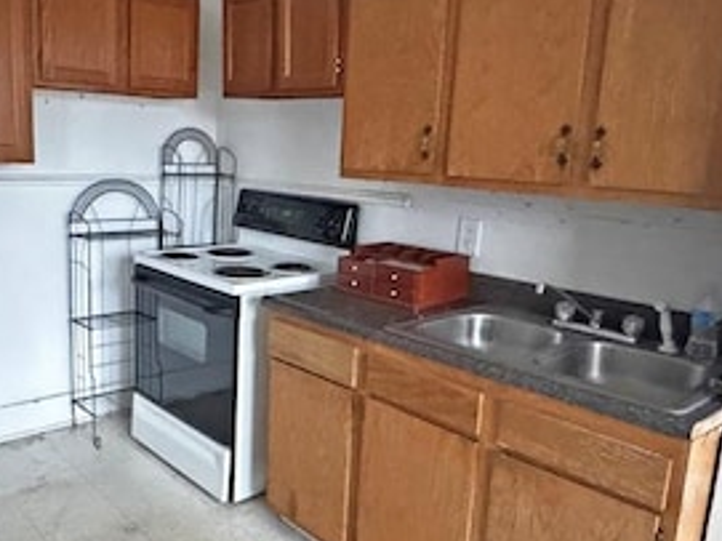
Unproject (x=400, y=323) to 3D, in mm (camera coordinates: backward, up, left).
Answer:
(-2147, -170, -104)

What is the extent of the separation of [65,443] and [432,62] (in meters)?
2.33

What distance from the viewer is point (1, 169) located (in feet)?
9.24

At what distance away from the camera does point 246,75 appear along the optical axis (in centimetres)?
288

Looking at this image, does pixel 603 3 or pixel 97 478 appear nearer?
pixel 603 3

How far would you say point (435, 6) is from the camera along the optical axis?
2.14 meters

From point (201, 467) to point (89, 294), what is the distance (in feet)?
3.65

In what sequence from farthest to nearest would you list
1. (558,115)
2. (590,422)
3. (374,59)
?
(374,59)
(558,115)
(590,422)

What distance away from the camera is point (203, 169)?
138 inches

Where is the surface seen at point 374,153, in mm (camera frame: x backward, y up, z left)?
(-2358, 394, -23)

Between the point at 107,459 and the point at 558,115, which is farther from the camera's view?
the point at 107,459

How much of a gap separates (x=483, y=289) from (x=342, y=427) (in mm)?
713

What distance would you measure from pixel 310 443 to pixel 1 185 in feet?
5.88

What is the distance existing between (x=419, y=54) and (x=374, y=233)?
83 cm

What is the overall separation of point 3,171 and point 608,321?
247cm

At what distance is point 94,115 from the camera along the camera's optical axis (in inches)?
121

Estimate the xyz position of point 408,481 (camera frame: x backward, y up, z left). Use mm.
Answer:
(-1986, -613, -121)

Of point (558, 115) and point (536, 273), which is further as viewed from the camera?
point (536, 273)

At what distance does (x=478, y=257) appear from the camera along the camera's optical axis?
2.49 meters

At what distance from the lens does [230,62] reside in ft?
9.66

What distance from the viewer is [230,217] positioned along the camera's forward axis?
3.53 m

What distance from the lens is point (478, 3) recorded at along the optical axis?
2.05 meters

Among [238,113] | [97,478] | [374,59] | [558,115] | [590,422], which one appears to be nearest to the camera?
[590,422]
